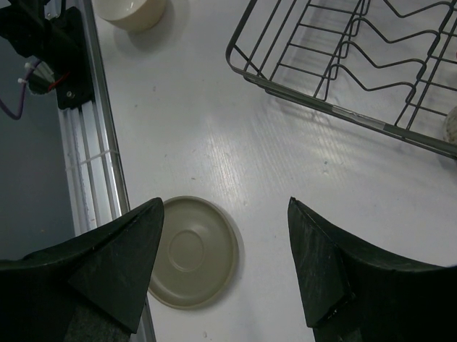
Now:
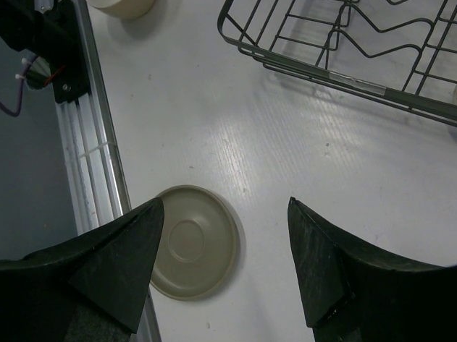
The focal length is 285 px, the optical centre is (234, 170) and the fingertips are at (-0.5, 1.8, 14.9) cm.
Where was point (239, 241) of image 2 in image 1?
[238, 252]
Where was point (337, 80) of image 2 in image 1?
[339, 113]
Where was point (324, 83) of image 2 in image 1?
[324, 111]
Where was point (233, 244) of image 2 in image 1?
[232, 254]
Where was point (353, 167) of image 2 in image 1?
[349, 185]
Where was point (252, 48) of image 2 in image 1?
[256, 78]
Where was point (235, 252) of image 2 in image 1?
[234, 263]
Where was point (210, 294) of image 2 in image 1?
[208, 304]
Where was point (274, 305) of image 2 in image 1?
[270, 315]
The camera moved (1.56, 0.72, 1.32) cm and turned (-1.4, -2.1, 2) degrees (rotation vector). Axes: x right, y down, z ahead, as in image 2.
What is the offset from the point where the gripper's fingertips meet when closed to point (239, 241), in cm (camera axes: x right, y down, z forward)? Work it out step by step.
In image 1: (238, 252)
Lens distortion: small
Without the rotation = (238, 252) rotated by (1.4, 2.1, -2) degrees = (251, 244)
Parallax in x = 251 − 239 = 12 px
Pixels from centre = 251 − 234 = 17 px
Depth = (focal length × move right − pixels from centre × move ahead) / parallax = (285 × 1.56 − 17 × 1.32) / 12 = (444.6 − 22.44) / 12 = 422.16 / 12 = 35.2 cm
Right of the camera = (x − centre x) × depth / focal length = (239 − 234) × 35.2 / 285 = 0.6 cm
Down from the camera = (y − centre y) × depth / focal length = (241 − 170) × 35.2 / 285 = 8.8 cm
From the fingertips = (right, down, depth) − fingertips = (0.6, 8.8, 35.2) − (-0.5, 1.8, 14.9) = (1.1, 7.0, 20.3) cm
Between the fingers? no
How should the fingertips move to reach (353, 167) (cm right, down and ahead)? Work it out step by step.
In image 1: (349, 185)
Lens distortion: small
Without the rotation = (349, 185) rotated by (1.4, 2.1, -2) degrees = (362, 174)
Parallax in x = 362 − 353 = 9 px, too small to triangulate
Depth by eye ≈ 32.0 cm
Right of the camera = (x − centre x) × depth / focal length = (353 − 234) × 32.0 / 285 = 13.4 cm
Down from the camera = (y − centre y) × depth / focal length = (167 − 170) × 32.0 / 285 = -0.3 cm
From the fingertips = (right, down, depth) − fingertips = (13.4, -0.3, 32.0) − (-0.5, 1.8, 14.9) = (13.9, -2.1, 17.1) cm
Between the fingers? no
